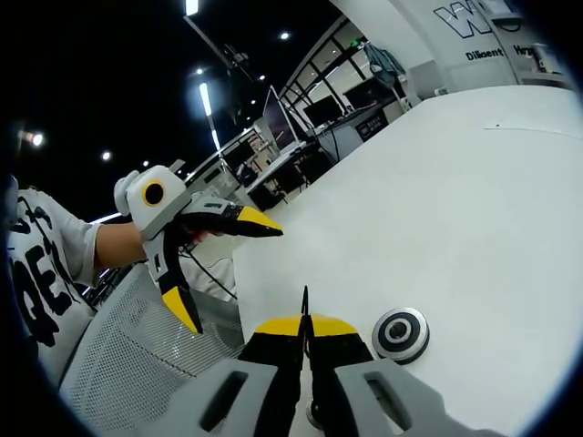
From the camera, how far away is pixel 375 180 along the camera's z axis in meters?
0.354

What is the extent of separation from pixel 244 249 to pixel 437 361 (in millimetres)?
485

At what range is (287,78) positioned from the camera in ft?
11.708

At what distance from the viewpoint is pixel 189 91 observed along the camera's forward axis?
2.229 meters

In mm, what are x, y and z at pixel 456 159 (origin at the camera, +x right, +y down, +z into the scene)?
(259, -105, 227)

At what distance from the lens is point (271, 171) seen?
0.625 metres

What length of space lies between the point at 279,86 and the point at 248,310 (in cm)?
490.8

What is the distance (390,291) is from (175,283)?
19.6 cm

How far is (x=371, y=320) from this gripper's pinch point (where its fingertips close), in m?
0.067

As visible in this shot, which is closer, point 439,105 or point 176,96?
point 439,105

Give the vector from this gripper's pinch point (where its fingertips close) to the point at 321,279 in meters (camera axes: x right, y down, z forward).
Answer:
(0.023, 0.008, 0.108)

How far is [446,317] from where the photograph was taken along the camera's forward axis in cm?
10.1

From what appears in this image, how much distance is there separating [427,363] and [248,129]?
5.070 meters

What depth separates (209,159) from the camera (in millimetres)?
4285

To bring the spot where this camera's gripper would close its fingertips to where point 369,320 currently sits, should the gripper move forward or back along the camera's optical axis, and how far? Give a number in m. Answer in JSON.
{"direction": "forward", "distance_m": 0.022}

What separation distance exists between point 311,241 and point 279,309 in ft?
0.434

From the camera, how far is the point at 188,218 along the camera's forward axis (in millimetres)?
201

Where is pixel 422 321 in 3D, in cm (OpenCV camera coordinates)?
(8.4, 6.7, 10.0)

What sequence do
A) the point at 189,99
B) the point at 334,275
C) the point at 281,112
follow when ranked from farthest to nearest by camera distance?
the point at 189,99 > the point at 281,112 > the point at 334,275

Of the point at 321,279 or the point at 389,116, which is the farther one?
the point at 389,116

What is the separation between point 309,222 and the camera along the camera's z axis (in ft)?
1.281

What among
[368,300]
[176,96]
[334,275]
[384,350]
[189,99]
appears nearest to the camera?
[384,350]

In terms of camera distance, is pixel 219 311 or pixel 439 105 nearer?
pixel 219 311

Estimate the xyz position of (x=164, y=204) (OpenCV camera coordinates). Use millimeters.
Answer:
(-152, -22, 178)

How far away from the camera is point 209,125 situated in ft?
11.738

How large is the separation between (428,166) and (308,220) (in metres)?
0.260

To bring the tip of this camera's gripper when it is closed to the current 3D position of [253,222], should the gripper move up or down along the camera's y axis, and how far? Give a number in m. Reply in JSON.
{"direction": "up", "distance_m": 0.063}
